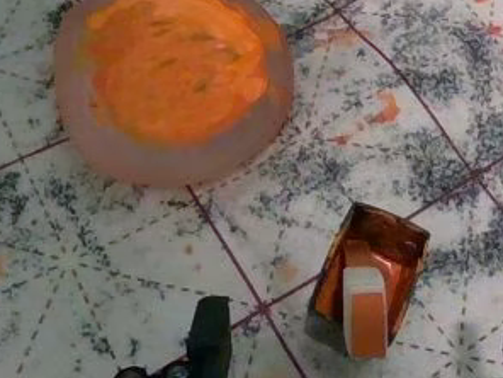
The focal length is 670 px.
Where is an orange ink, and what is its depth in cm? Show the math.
Position in the image: (177, 55)
Edge pixels: (92, 63), (264, 63)
Size in the image = 264 - 92 = 172 px
Actual size ≈ 6.8 cm
Depth = focal length · actual size / size in the image = 670 · 6.8 / 172 = 26.5 cm
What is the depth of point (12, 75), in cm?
27.5
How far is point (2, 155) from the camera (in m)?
0.255
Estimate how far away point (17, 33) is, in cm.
28.6
